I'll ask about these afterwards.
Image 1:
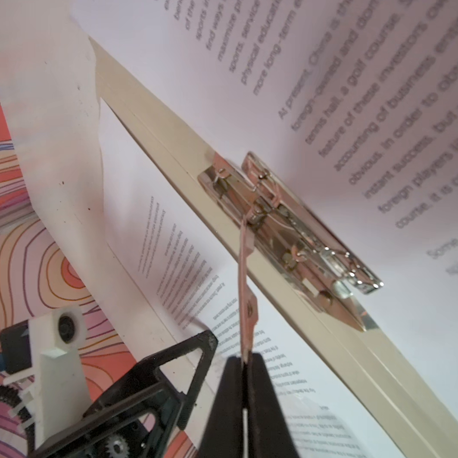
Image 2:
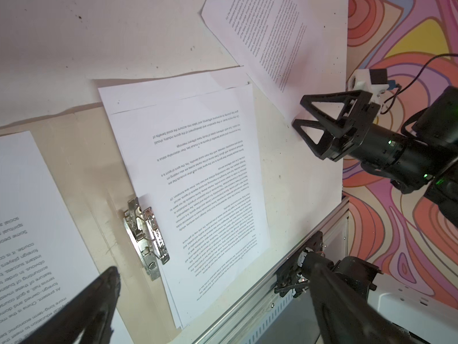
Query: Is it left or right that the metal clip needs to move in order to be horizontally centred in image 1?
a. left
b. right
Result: a
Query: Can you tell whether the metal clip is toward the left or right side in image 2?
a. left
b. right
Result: a
